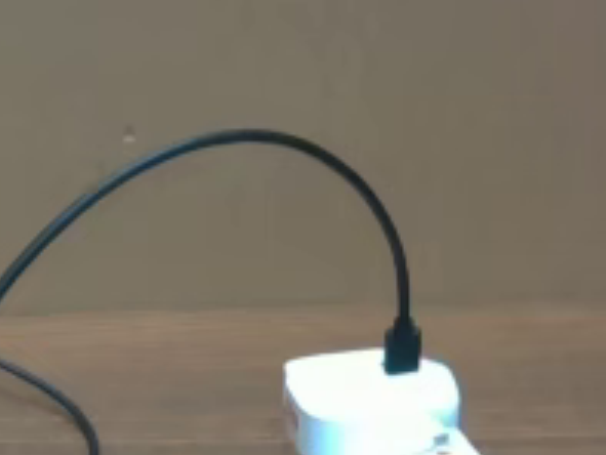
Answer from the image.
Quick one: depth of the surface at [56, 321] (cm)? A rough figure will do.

Its depth is about 61 cm.

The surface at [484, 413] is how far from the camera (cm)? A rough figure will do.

The surface at [484, 413] sits about 53 cm away.

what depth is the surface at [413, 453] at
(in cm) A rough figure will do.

Its depth is about 43 cm.

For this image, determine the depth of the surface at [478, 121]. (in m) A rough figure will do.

Roughly 0.63 m.

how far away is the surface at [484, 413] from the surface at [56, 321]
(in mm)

roughly 258 mm

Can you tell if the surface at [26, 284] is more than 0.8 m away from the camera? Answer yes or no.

no

